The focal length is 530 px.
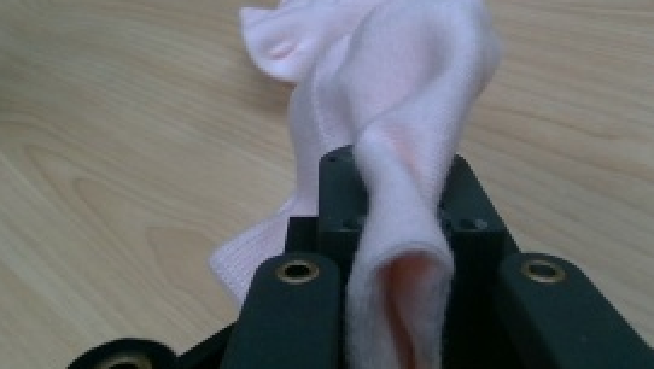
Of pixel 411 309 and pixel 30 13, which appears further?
pixel 30 13

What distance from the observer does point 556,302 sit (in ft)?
0.212

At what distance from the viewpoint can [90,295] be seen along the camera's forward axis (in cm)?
21.4

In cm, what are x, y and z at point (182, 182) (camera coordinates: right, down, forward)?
(-6.6, -0.1, 24.2)

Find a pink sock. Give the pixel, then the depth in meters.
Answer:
(380, 78), 0.112 meters

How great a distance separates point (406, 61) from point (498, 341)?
6.0 centimetres

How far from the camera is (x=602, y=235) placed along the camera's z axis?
0.179 meters

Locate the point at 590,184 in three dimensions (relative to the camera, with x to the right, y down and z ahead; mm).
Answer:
(99, 0, 193)

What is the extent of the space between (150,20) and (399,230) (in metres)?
0.313

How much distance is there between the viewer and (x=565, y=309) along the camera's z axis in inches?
2.48

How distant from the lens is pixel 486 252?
0.078 m

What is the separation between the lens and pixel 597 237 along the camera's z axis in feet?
0.588

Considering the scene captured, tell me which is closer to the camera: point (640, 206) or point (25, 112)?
point (640, 206)

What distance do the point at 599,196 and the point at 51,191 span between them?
243 mm

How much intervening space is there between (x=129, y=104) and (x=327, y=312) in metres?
0.255

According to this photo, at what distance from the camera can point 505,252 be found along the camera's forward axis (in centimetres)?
7.9

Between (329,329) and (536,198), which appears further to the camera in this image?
(536,198)

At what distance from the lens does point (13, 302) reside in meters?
0.221
